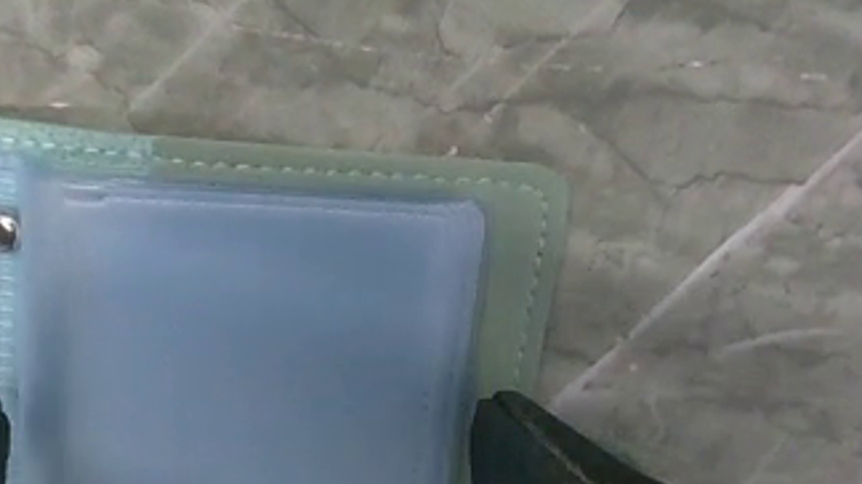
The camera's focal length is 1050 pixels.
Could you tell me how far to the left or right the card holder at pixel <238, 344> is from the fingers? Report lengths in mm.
Roughly 3 millimetres to the left for the card holder at pixel <238, 344>.
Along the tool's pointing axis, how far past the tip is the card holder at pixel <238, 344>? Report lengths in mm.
9 millimetres.
